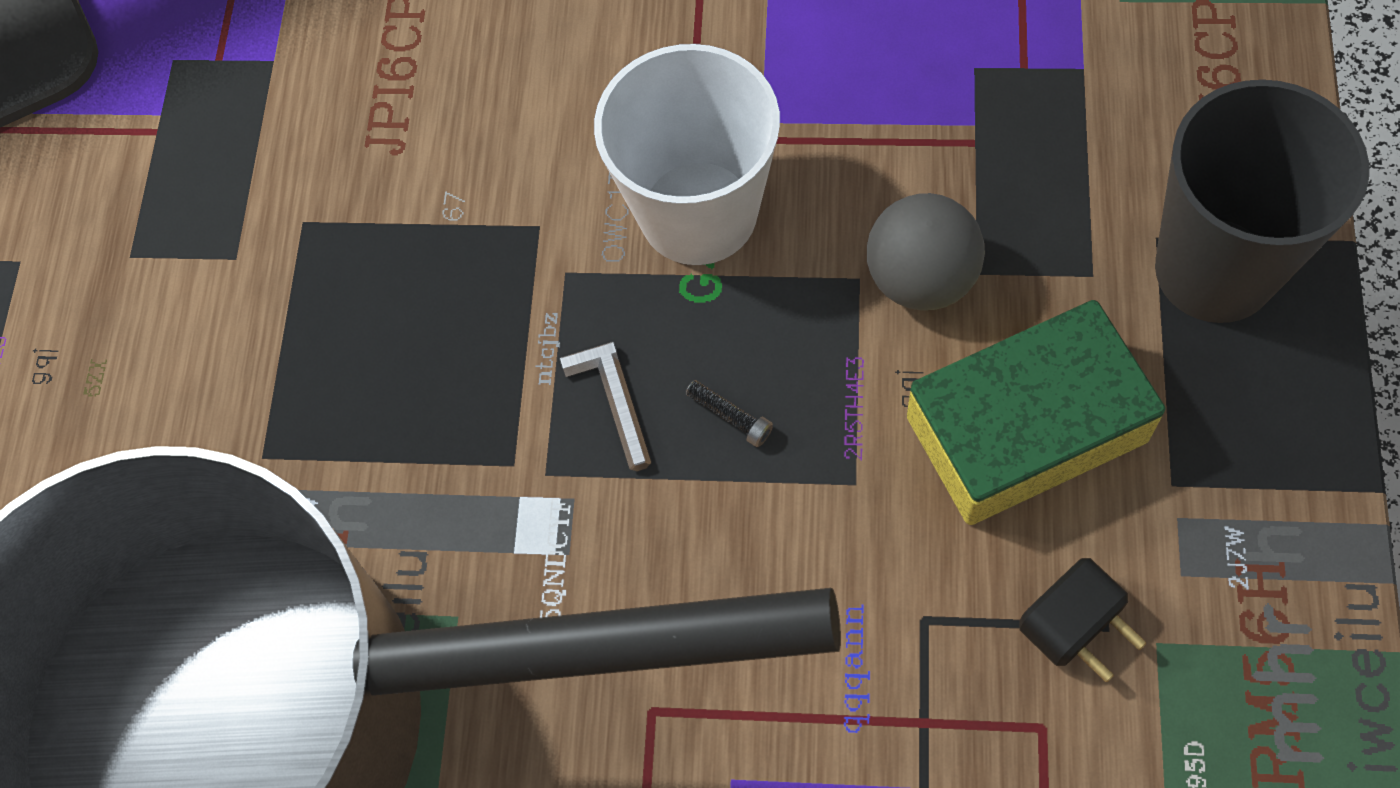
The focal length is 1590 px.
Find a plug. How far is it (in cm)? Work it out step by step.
Pixel: (1077, 616)
Opposite edges: (1051, 661), (1123, 589)
Span in pixels = sqrt((1123 - 1051)**2 + (661 - 589)**2) = 102 px
True span ~ 4.1 cm
Distance from the camera = focal length * true span / span in pixels = 1590 * 4.1 / 102 = 63.9 cm
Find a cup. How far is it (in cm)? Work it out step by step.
Pixel: (690, 148)
Opposite edges: (655, 249), (706, 45)
Span in pixels = sqrt((706 - 655)**2 + (249 - 45)**2) = 210 px
True span ~ 9.2 cm
Distance from the camera = focal length * true span / span in pixels = 1590 * 9.2 / 210 = 69.7 cm
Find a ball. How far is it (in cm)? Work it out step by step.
Pixel: (925, 251)
Opposite edges: (867, 251), (984, 251)
Span in pixels = 984 - 867 = 117 px
True span ~ 4.9 cm
Distance from the camera = focal length * true span / span in pixels = 1590 * 4.9 / 117 = 66.6 cm
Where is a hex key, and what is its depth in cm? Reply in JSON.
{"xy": [615, 398], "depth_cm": 69.3}
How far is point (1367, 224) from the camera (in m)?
1.624
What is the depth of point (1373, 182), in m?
1.642
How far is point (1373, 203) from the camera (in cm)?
163.3
